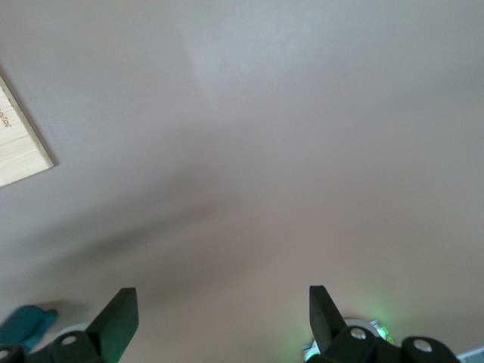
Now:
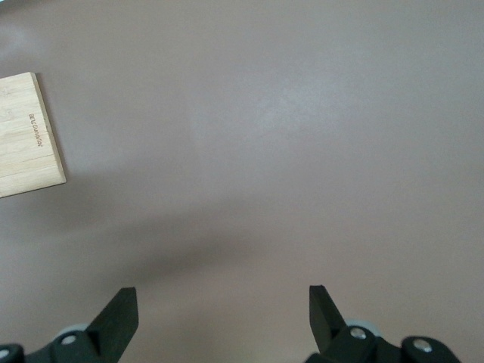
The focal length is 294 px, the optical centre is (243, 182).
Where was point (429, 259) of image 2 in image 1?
[474, 191]
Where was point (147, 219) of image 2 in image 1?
[162, 194]
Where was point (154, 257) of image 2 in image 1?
[177, 234]
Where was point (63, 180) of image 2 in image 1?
[50, 164]
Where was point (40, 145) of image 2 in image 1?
[8, 125]
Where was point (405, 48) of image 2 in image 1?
out of view
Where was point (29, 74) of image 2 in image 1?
out of view
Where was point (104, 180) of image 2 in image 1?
[101, 157]
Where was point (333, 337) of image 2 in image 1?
on the gripper
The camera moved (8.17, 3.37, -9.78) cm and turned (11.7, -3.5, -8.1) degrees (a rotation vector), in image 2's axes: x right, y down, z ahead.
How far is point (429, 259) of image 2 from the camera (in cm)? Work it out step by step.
Match in image 1: (474, 191)
Lens distortion: small
Without the rotation = (474, 191) rotated by (-11.7, 3.5, 8.1) degrees = (507, 292)
Disparity in x = 507 - 429 = 78 px
Pixels from centre = 507 - 243 = 264 px
Depth = (focal length × move right - pixels from centre × move ahead) / disparity = (294 × 8.17 - 264 × (-9.78)) / 78 = (2401.98 - (-2581.92)) / 78 = 4983.9 / 78 = 63.9 cm
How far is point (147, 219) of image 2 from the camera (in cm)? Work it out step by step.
Match in image 1: (162, 194)
Lens distortion: small
Without the rotation = (162, 194) rotated by (-11.7, 3.5, 8.1) degrees = (174, 244)
Disparity in x = 174 - 147 = 27 px
Pixels from centre = 174 - 243 = -69 px
Depth = (focal length × move right - pixels from centre × move ahead) / disparity = (294 × 8.17 - (-69) × (-9.78)) / 27 = (2401.98 - 674.82) / 27 = 1727.16 / 27 = 64.0 cm
